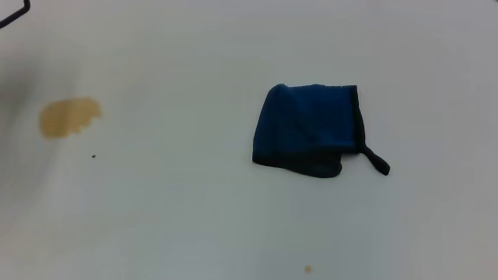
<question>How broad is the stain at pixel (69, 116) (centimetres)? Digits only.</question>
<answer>7.2</answer>
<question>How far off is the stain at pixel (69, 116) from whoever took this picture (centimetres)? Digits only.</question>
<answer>62.3</answer>
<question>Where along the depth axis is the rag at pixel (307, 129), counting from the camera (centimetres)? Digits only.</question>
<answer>60.0</answer>
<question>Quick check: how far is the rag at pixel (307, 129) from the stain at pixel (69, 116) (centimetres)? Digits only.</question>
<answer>27.7</answer>
